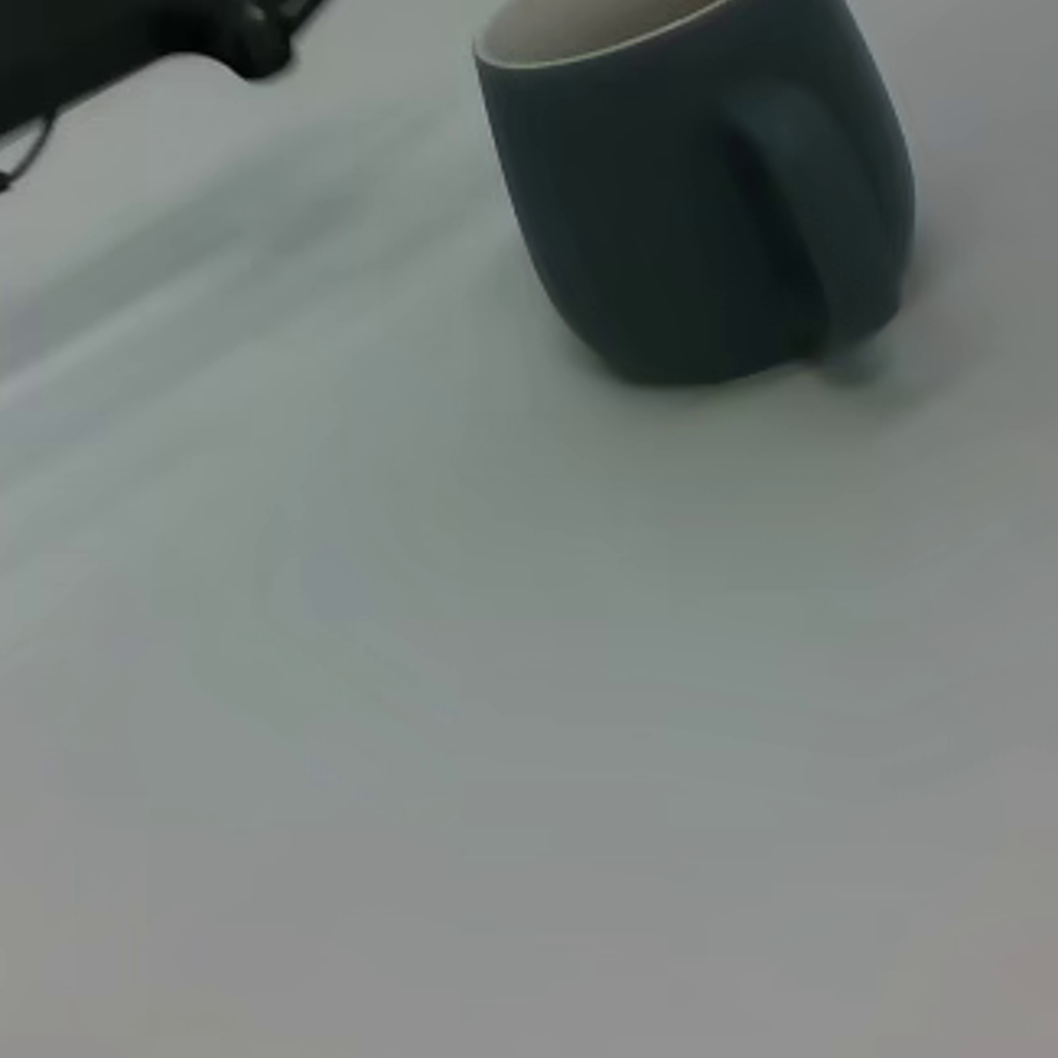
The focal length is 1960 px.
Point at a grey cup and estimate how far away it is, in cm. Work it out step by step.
Position in the image: (695, 128)
Edge pixels: (520, 215), (884, 93)
Span in the image = √((884 - 520)² + (215 - 93)²) = 384 px
True span ≈ 8.8 cm
Depth = focal length × true span / span in the image = 1960 × 8.8 / 384 = 44.9 cm
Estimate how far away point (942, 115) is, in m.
0.538
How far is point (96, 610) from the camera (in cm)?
48.8
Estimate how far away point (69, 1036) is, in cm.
36.0
